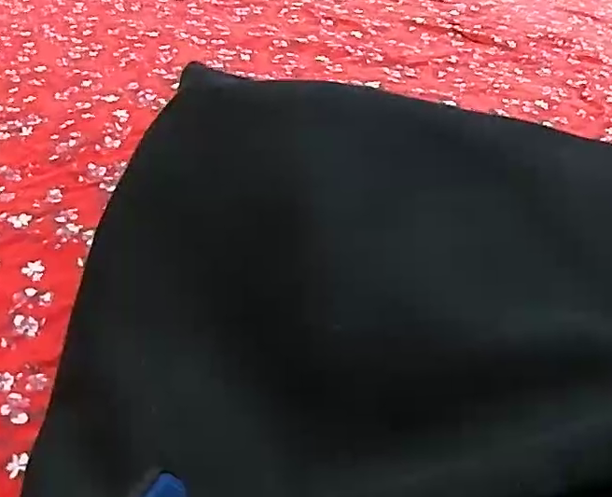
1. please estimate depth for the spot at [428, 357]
Approx. 13.3cm
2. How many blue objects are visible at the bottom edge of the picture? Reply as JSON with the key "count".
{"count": 1}
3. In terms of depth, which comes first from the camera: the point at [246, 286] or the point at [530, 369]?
The point at [530, 369]
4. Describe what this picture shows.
A large piece of black cloth lies on a red fabric with a white floral pattern, with a small blue tip showing at the bottom edge.
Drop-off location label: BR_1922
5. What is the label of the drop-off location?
BR_1922
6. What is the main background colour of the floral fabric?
Red
